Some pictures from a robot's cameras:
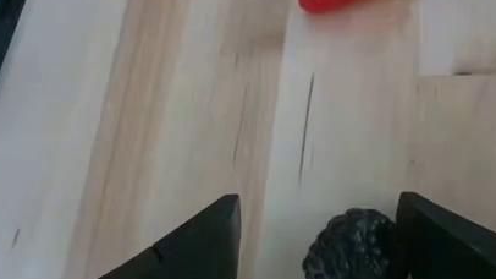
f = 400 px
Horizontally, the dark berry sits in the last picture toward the right.
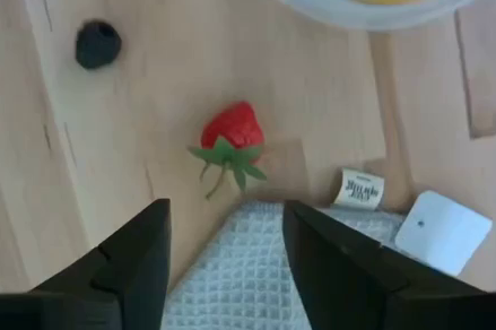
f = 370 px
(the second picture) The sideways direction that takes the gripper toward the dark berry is left.
